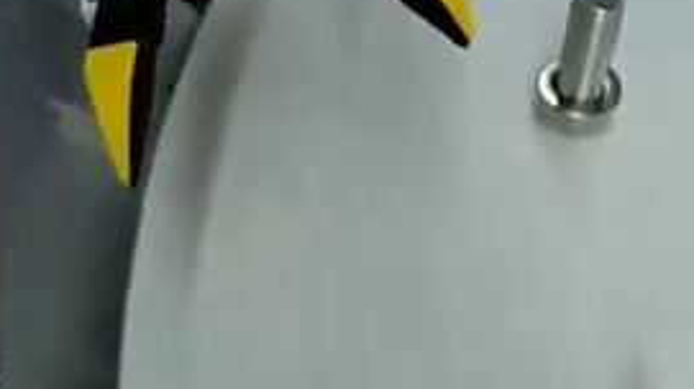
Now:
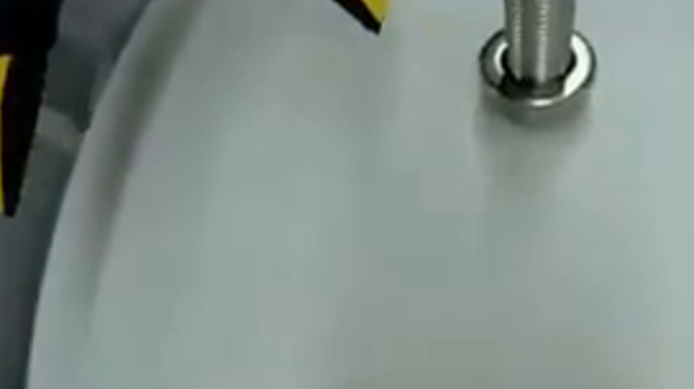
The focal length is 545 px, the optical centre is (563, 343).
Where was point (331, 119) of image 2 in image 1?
[409, 123]
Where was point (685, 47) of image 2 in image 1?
[676, 71]
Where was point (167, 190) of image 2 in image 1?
[260, 178]
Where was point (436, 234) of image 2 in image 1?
[509, 210]
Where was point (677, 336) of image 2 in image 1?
[689, 279]
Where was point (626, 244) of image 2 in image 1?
[647, 216]
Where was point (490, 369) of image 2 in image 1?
[560, 306]
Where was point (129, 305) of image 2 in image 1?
[232, 274]
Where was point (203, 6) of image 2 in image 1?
[261, 22]
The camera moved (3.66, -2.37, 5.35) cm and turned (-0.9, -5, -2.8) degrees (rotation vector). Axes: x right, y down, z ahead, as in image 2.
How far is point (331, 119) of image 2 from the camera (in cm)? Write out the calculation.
In image 1: (409, 123)
Lens distortion: too large to triangulate
Estimated depth ≈ 16.3 cm
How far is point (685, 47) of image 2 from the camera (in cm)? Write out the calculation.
In image 1: (676, 71)
Lens distortion: too large to triangulate
Estimated depth ≈ 17.6 cm
